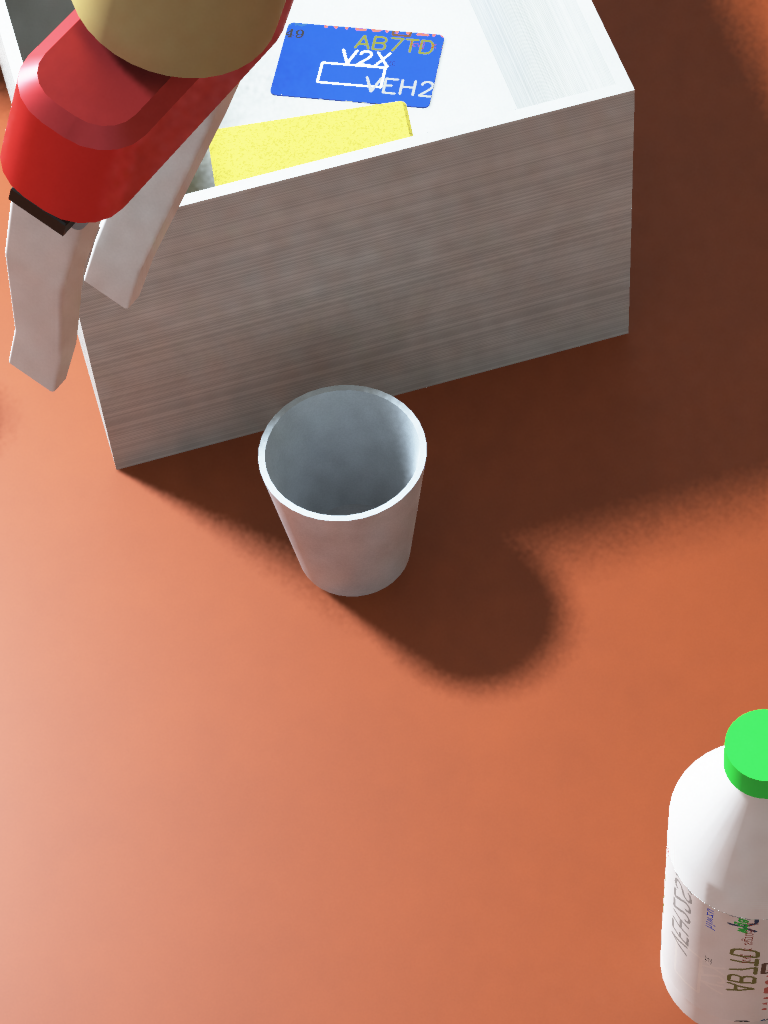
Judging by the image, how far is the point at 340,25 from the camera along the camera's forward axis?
1420mm

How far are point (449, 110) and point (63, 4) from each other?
0.757ft

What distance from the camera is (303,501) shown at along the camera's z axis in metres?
1.217

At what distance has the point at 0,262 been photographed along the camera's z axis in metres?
1.341

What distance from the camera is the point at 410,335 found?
124.3 centimetres

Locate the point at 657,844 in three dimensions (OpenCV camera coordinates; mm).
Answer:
(118, 143, 1128)

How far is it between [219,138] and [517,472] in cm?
24.7

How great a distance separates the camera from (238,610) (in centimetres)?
121.0

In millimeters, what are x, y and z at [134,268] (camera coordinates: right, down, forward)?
(-83, -81, 869)

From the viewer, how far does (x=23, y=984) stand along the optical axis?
3.636ft

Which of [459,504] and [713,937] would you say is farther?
[459,504]

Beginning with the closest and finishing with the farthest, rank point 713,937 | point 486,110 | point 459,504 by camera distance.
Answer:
point 713,937
point 459,504
point 486,110

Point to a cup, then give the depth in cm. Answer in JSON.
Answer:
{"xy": [346, 475], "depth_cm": 122.2}

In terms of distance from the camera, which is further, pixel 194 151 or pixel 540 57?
pixel 540 57

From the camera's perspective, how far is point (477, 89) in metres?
1.387

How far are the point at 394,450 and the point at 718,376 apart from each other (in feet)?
0.585

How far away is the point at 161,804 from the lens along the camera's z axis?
1.154m

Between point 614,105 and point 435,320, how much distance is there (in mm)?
145
